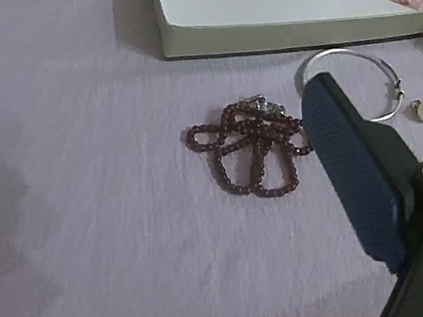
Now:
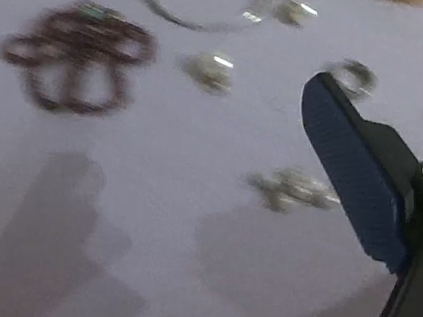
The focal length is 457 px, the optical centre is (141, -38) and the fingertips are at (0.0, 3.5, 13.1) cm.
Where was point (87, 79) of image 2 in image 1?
[264, 165]
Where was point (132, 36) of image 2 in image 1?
[298, 130]
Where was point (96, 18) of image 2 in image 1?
[269, 114]
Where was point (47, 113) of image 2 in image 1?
[229, 193]
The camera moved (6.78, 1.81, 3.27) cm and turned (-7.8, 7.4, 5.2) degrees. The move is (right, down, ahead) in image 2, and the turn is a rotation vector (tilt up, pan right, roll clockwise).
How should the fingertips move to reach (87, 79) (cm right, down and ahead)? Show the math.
Same point in image 1: (264, 165)
Lens distortion: too large to triangulate
Estimated depth ≈ 20.1 cm
Right of the camera ≈ -2.4 cm
Down from the camera ≈ 5.3 cm
From the fingertips = (right, down, depth) − fingertips = (-2.4, 5.3, 20.1) − (0.0, 3.5, 13.1) = (-2.4, 1.8, 7.0) cm
Between the fingers? no
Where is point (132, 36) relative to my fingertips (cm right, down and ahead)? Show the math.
Same point in image 1: (298, 130)
Lens distortion: too large to triangulate
Estimated depth ≈ 22.2 cm
Right of the camera = (x − centre x) × depth / focal length = (132 − 141) × 22.2 / 457 = -0.4 cm
Down from the camera = (y − centre y) × depth / focal length = (36 − (-38)) × 22.2 / 457 = 3.6 cm
From the fingertips = (right, down, depth) − fingertips = (-0.4, 3.6, 22.2) − (0.0, 3.5, 13.1) = (-0.4, 0.1, 9.1) cm
Between the fingers? no
